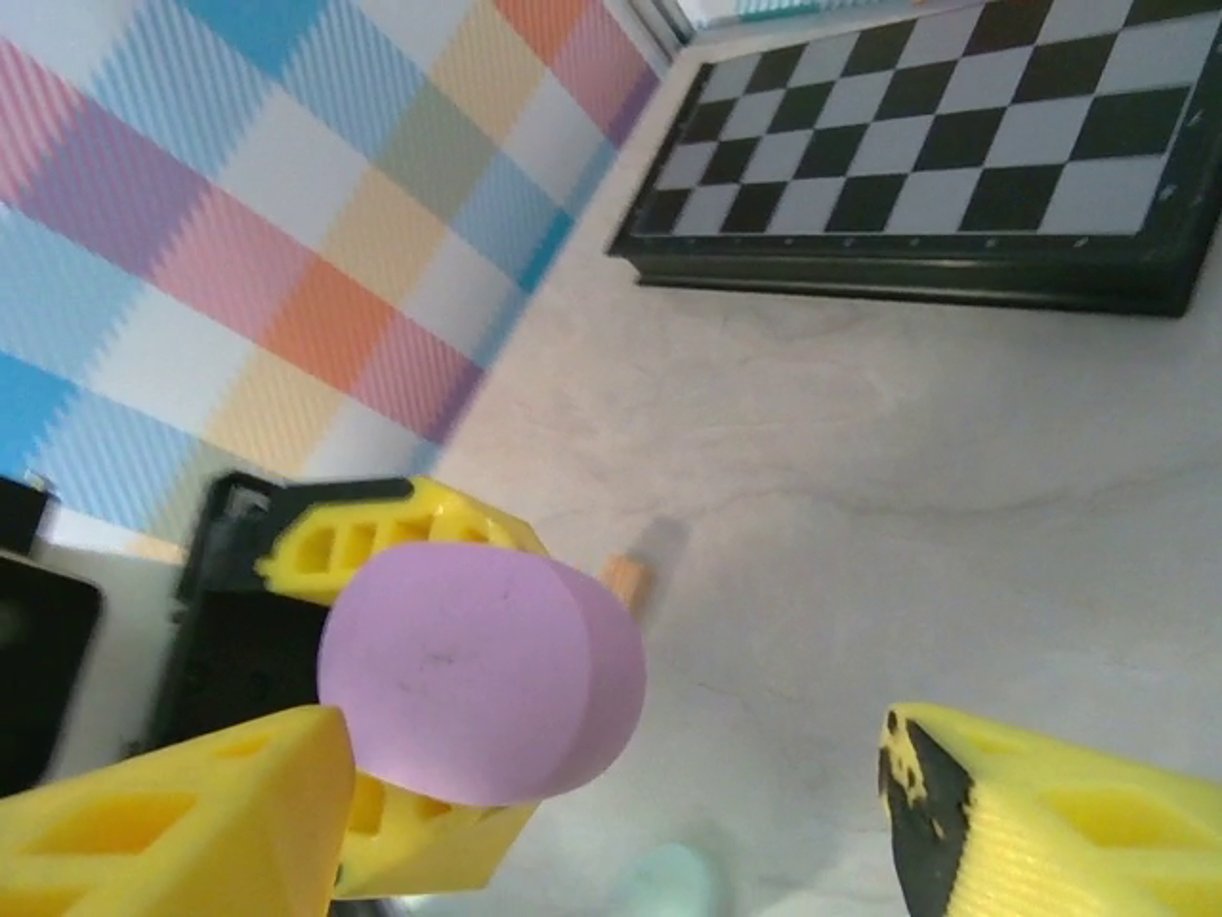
- Would a 20 millimetres slot accommodate the case at pixel (480,669) widthwise? Return a boolean.
- False
- What's the depth of the case at pixel (480,669) in this frame? (in millimeters) Tell me briefly.
- From the lens, the case at pixel (480,669) is about 116 millimetres away.
- How much does the case at pixel (480,669) measure along its longest side? (in millimeters) Tell me briefly.
- Measured along its longest side, the case at pixel (480,669) is about 57 millimetres.
